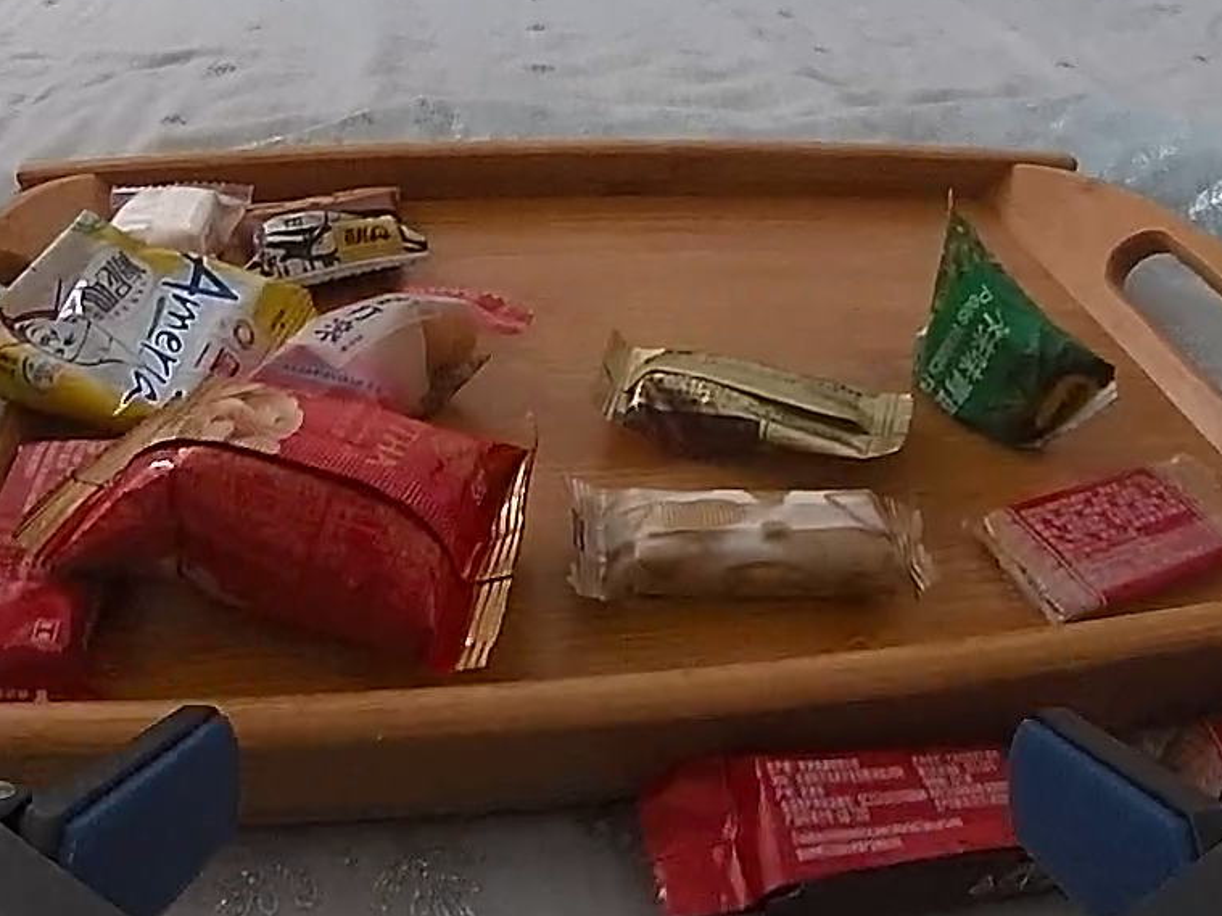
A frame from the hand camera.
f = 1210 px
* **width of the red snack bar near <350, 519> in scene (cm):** 4.3
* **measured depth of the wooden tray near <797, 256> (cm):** 37.2
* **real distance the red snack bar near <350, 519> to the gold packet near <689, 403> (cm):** 9.6
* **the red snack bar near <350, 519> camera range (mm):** 204
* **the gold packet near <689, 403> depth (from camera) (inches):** 10.8
